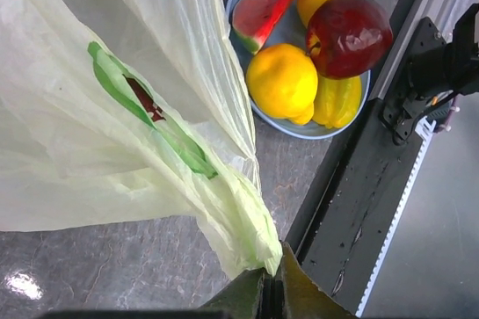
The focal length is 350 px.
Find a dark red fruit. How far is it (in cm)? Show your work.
Position in the image: (349, 37)
Endpoints: (309, 54), (387, 15)
Span in pixels = √((387 − 309)² + (54 − 15)²) = 87 px
True span ≈ 8.3 cm
Depth = focal length × true span ÷ span in pixels = 350 × 8.3 ÷ 87 = 33.4 cm
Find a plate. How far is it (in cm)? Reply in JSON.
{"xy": [288, 31], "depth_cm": 39.6}
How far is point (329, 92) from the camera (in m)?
0.374
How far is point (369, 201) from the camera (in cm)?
47.5
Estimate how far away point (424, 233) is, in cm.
54.4
